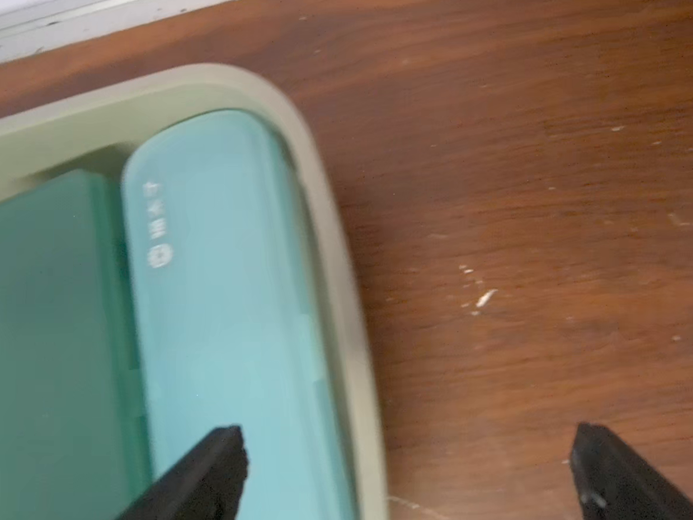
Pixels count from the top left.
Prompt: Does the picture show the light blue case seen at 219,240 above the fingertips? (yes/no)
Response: Yes.

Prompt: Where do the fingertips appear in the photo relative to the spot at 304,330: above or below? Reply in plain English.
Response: The fingertips appear below the spot at 304,330 in the photo.

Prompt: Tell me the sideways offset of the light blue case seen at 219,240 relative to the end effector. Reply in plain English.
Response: 7.7 centimeters left.

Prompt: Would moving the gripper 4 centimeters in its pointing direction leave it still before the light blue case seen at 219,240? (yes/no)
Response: Yes.

